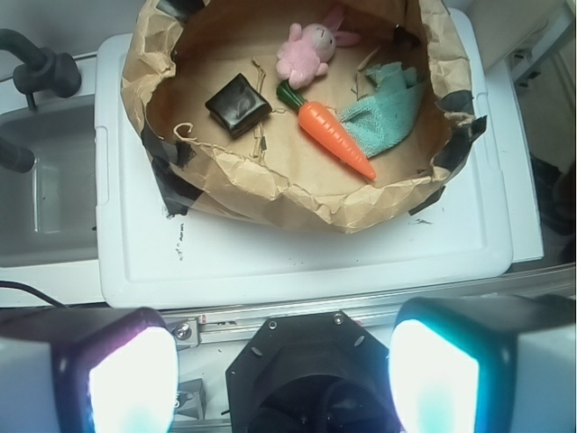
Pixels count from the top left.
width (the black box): 1.8 in
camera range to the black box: 10.9 in
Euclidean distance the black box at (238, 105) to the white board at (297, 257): 6.1 in
